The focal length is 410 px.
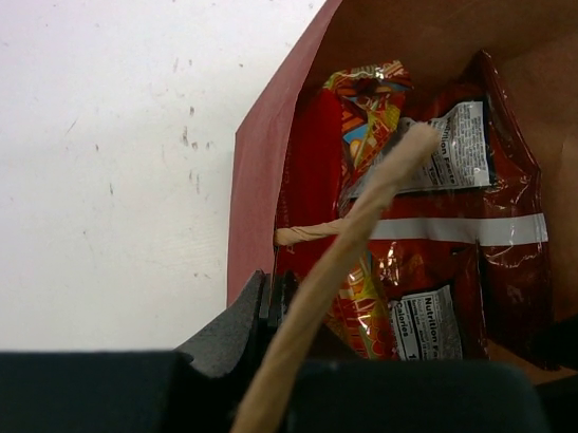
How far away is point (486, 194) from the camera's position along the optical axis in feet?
0.764

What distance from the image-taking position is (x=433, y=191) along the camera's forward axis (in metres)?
0.264

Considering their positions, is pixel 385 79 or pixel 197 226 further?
pixel 197 226

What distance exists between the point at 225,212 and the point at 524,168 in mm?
275

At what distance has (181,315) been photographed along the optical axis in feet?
1.328

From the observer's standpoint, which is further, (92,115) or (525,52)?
(92,115)

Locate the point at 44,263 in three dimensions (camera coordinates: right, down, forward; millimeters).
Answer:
(-252, 49, 423)

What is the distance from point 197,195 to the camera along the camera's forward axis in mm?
423

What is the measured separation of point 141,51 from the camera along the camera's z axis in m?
0.452

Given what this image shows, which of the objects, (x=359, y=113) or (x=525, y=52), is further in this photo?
(x=525, y=52)

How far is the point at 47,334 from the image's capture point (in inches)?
16.18

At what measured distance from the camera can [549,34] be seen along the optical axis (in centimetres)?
21.8

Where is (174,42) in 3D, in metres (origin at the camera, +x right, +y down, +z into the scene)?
(-0.124, -0.188, 0.451)

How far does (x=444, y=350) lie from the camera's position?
24.3 centimetres

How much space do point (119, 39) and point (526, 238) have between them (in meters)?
0.444

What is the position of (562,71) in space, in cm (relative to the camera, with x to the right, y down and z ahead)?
(14.7, -7.8, 22.0)

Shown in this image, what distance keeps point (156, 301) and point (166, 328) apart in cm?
2.9

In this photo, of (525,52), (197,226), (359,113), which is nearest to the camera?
(359,113)

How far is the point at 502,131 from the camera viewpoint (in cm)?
23.2

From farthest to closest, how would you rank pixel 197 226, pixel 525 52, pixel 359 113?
1. pixel 197 226
2. pixel 525 52
3. pixel 359 113

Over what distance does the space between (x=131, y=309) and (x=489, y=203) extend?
1.114ft

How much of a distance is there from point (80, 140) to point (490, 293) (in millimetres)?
415

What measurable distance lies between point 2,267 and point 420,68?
17.29 inches
